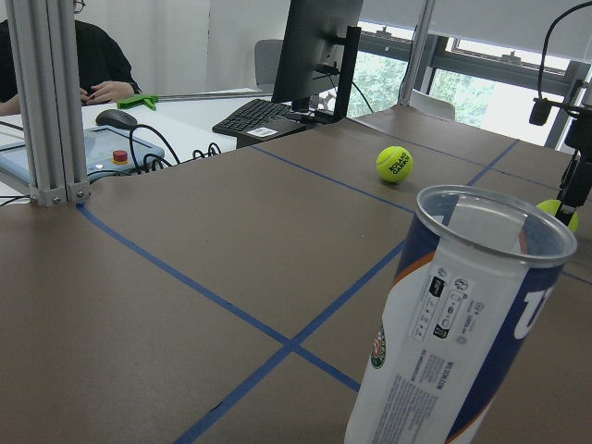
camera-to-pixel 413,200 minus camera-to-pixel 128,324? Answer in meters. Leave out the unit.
0.367
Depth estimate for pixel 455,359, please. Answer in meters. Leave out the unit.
0.215
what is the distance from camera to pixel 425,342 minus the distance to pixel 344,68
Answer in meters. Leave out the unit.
-1.030
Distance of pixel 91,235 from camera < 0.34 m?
No
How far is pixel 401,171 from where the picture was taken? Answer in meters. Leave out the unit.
0.797
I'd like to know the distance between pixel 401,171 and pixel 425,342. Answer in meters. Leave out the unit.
0.613
